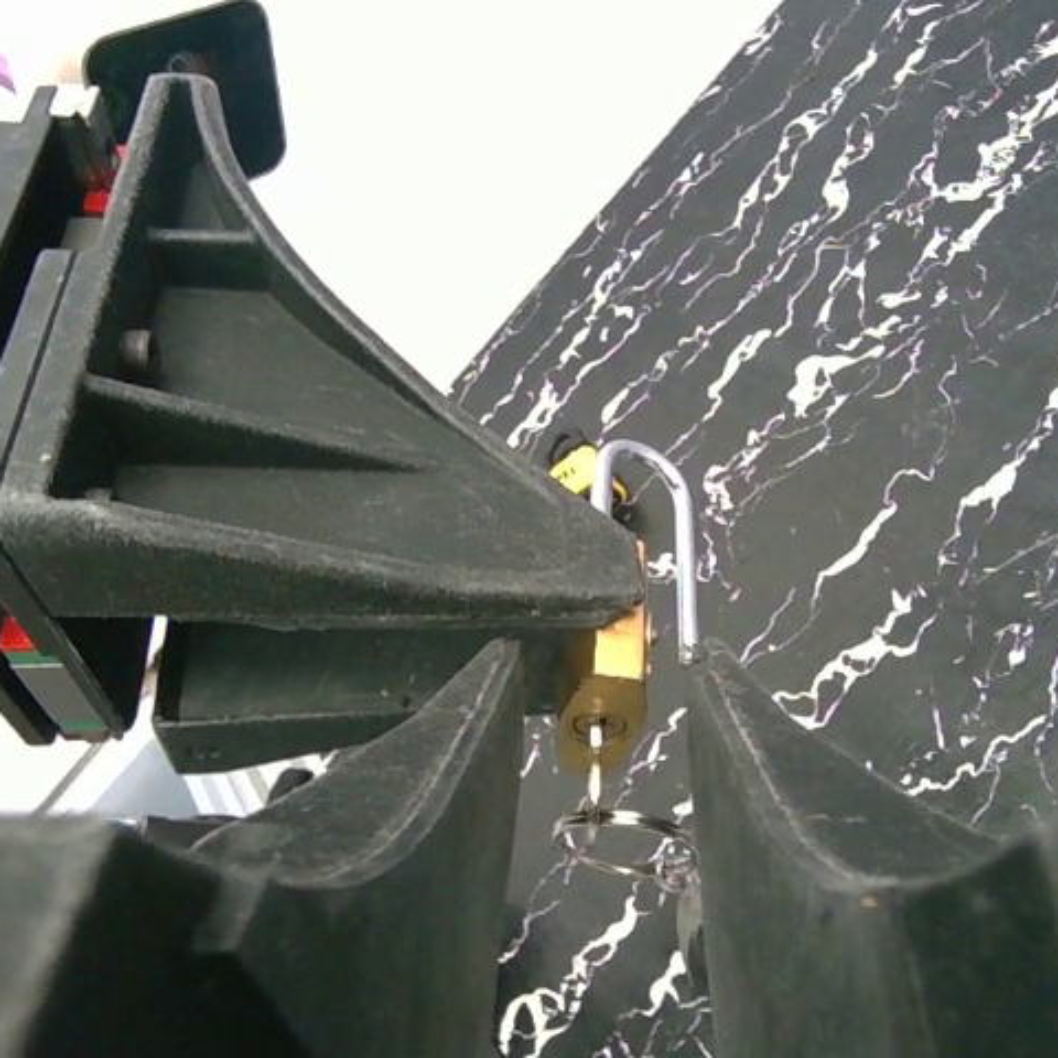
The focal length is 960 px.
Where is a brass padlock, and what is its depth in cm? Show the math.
Pixel: (602, 671)
Opposite edges: (562, 686), (645, 688)
Size in pixels = √((645 − 562)² + (688 − 686)²) = 83 px
True size ≈ 1.3 cm
Distance = focal length × true size / size in pixels = 960 × 1.3 / 83 = 15.0 cm
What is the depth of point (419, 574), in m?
0.129
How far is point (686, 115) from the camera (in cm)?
70.4
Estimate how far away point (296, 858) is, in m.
0.068
